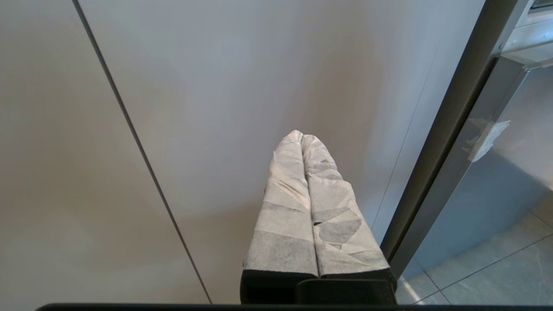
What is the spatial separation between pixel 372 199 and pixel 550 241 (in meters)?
0.899

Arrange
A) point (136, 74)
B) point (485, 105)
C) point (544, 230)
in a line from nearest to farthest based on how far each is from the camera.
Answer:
point (136, 74)
point (485, 105)
point (544, 230)

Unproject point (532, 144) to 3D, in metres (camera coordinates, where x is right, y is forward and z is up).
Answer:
(0.549, 0.590, 0.026)

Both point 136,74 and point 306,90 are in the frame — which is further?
point 306,90

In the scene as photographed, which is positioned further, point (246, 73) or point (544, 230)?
point (544, 230)

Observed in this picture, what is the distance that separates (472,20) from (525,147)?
33.2cm

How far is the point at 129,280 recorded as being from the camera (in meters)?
0.483

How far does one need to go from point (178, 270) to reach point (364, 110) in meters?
0.432

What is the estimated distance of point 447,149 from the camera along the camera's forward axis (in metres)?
0.597

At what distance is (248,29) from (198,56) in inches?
2.33

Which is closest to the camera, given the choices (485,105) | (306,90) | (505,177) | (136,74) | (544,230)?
(136,74)

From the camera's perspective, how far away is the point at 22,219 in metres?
0.331

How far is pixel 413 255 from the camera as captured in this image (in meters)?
0.786

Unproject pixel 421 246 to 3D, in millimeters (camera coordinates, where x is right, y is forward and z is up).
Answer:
(402, 756, -241)

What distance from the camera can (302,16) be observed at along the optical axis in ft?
1.017

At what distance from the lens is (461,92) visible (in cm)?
51.9

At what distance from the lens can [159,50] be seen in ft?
0.901

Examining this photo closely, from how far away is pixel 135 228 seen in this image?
410mm

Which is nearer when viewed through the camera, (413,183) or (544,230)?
(413,183)

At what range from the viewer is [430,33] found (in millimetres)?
406

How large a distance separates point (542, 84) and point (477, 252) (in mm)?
784

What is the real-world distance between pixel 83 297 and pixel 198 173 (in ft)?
0.987

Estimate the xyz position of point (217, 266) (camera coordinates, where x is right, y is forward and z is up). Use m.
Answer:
(-0.110, 0.565, -0.217)
